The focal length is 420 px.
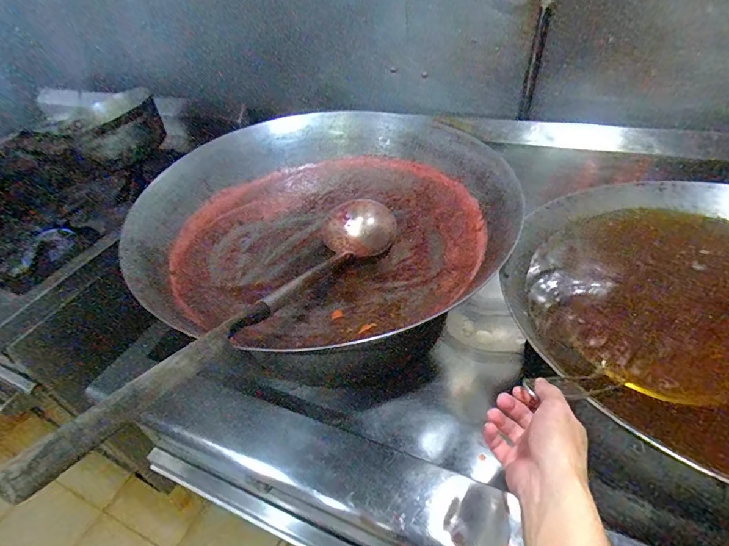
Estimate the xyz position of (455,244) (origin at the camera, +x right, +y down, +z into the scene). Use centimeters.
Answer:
(17.6, -5.6, 82.2)

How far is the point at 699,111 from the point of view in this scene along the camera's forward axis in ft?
2.678

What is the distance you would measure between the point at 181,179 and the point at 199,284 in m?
0.238

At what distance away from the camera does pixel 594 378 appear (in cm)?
53.1

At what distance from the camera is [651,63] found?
81.2 centimetres

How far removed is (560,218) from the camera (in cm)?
73.4

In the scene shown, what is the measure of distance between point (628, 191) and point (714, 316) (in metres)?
0.285

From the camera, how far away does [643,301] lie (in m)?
0.606

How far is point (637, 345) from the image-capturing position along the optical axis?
1.811 feet

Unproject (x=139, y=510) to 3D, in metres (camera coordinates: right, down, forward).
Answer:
(-0.698, 0.737, 1.263)

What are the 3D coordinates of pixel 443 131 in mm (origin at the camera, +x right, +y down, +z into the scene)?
(168, -303, 901)

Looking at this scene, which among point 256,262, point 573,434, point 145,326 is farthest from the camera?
point 256,262

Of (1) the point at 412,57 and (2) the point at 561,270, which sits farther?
(1) the point at 412,57

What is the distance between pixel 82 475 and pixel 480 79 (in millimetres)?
1586

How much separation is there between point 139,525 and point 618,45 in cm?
174.3

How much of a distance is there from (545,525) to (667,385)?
369 mm

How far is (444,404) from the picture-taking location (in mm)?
691

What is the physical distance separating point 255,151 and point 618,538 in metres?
0.930

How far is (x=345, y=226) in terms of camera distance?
0.917 m

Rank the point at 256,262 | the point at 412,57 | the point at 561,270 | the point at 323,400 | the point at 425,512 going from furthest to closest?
the point at 412,57
the point at 256,262
the point at 323,400
the point at 561,270
the point at 425,512

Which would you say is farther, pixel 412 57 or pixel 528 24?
pixel 412 57

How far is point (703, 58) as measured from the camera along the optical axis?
779mm

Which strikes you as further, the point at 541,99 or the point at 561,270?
the point at 541,99
